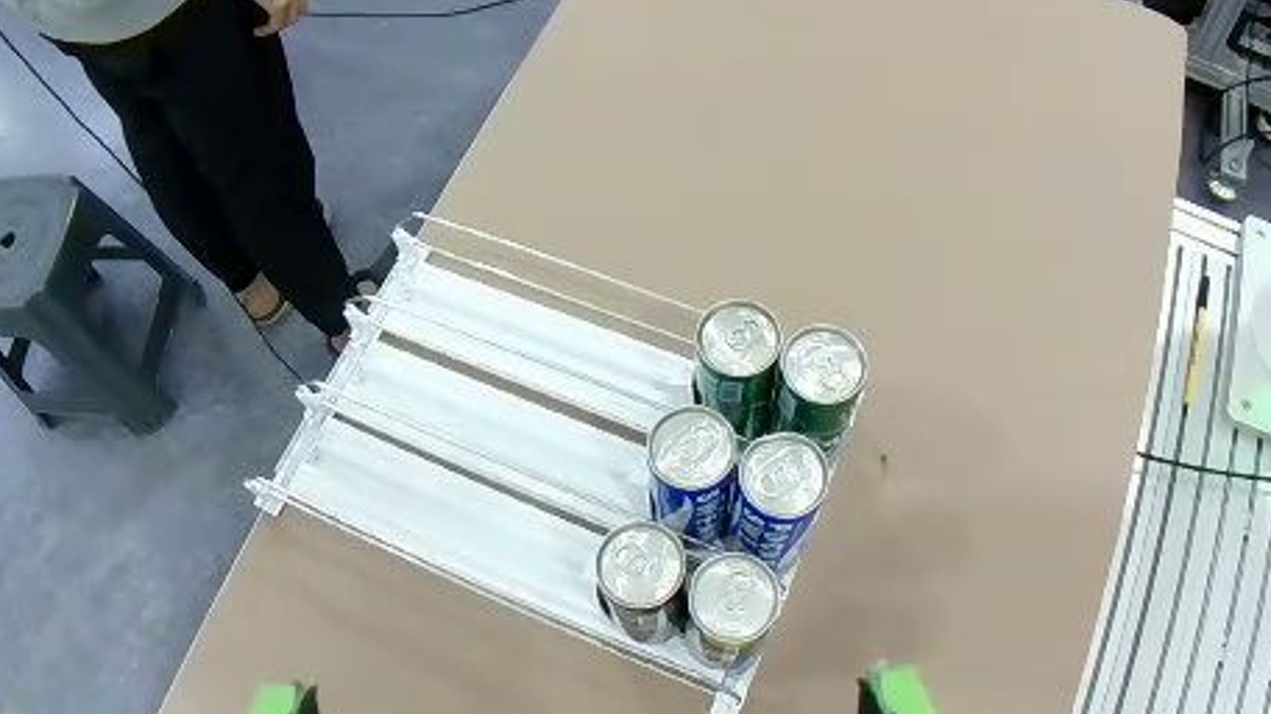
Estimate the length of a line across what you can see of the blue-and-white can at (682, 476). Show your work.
Real size ≈ 4.7 cm
Edges: (650, 476), (734, 476)
Size in the image = 734 - 650 = 84 px
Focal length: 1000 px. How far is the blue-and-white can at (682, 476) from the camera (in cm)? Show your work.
Distance = focal length × real size / size in the image = 1000 × 4.7 / 84 = 56.0 cm
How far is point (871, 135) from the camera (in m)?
0.823
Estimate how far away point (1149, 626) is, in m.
0.756
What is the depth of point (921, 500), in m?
0.689
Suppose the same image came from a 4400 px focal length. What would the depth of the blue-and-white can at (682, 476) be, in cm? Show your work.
Distance = focal length × real size / size in the image = 4400 × 4.7 / 84 = 246.2 cm
